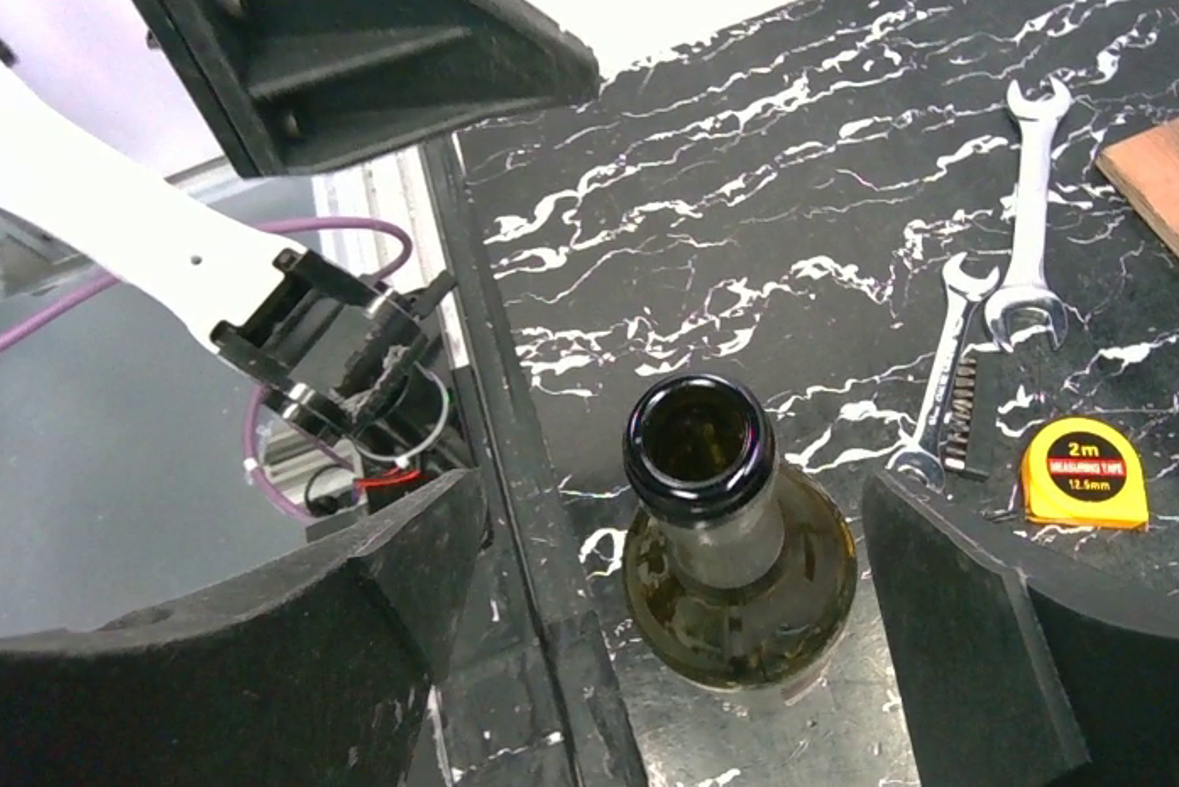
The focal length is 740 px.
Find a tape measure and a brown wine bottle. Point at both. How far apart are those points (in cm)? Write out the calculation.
Tape measure: at (1081, 474), depth ≈ 38.4 cm
Brown wine bottle: at (741, 571), depth ≈ 17.7 cm
Offset across the image ≈ 19.6 cm
Depth offset = 38.4 − 17.7 = 20.7 cm
Total distance = √(offset across the image² + depth offset²) = √(19.6² + 20.7²) = 28.5 cm
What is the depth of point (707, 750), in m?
0.371
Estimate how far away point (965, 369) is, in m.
0.435
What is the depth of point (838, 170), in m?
0.520
